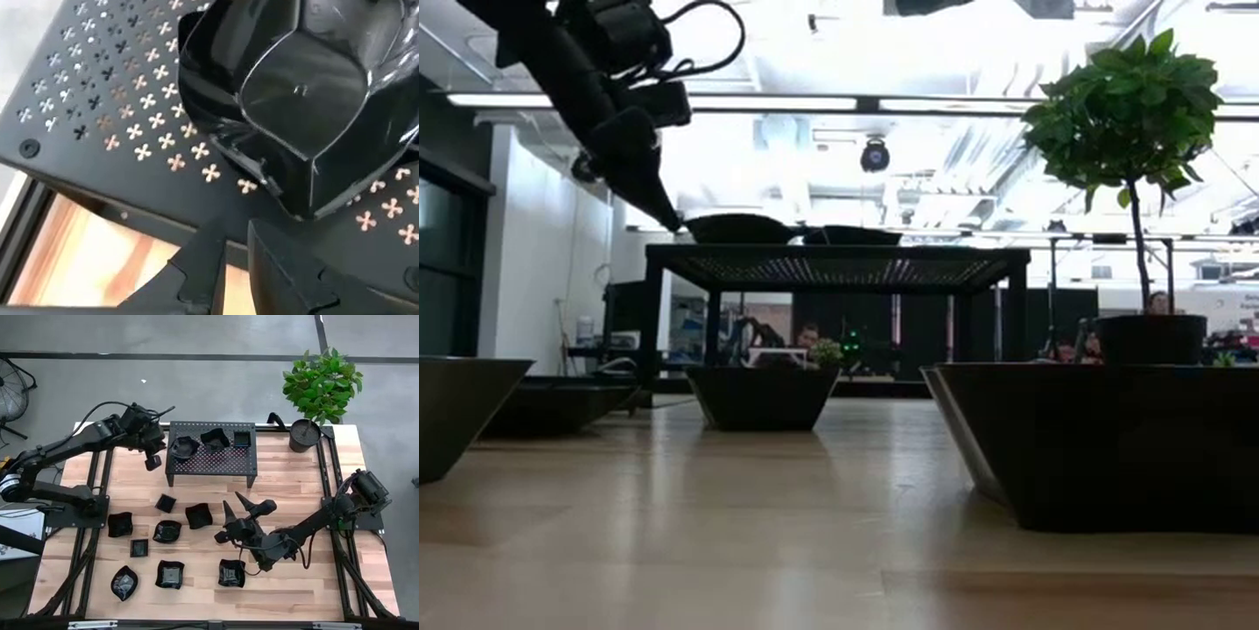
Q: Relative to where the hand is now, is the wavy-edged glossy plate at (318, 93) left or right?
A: right
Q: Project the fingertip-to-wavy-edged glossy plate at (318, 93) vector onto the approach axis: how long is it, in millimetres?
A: approximately 38 mm
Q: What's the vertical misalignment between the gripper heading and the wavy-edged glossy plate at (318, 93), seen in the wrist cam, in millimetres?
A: 38 mm up
